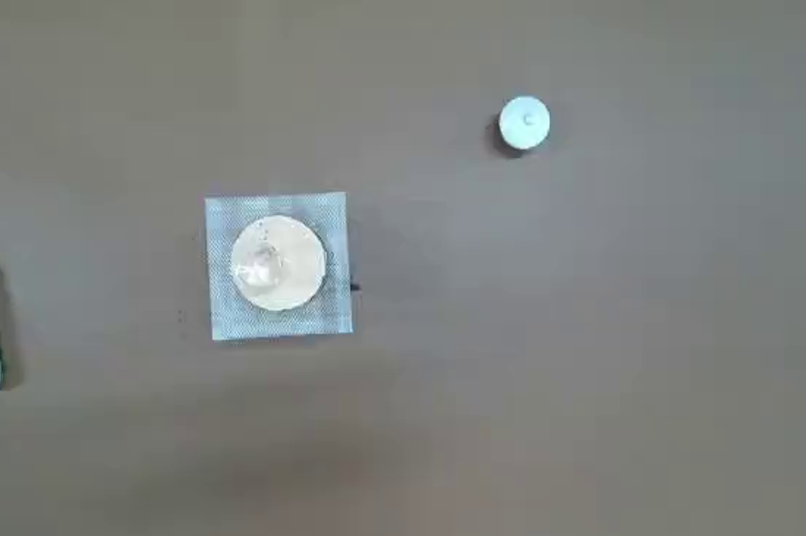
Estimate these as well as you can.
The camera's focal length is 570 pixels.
| the round tan disc seen at (276,267) distance to camera | 49.8 cm |
| the small white round cap seen at (523,122) aperture needed | 5.2 cm |
| range to the small white round cap seen at (523,122) | 57.4 cm |
